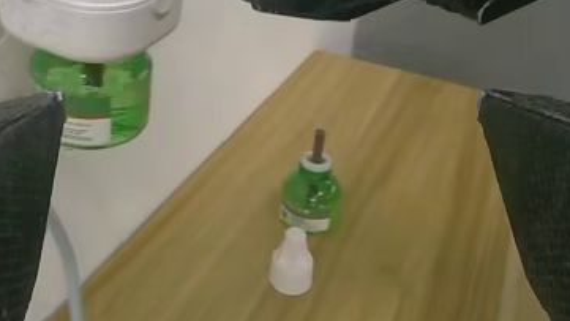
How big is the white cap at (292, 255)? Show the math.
Physical span ~ 4.3 cm
Opposite edges: (292, 228), (292, 294)
Apparent span = 294 - 228 = 66 px
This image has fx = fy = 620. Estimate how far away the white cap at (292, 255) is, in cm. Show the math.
Depth = focal length * physical span / apparent span = 620 * 4.3 / 66 = 40.4 cm
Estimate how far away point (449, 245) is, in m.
0.442
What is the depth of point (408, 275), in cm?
41.4
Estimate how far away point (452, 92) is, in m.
0.642
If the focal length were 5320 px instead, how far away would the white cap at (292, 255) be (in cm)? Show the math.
Depth = focal length * physical span / apparent span = 5320 * 4.3 / 66 = 346.6 cm
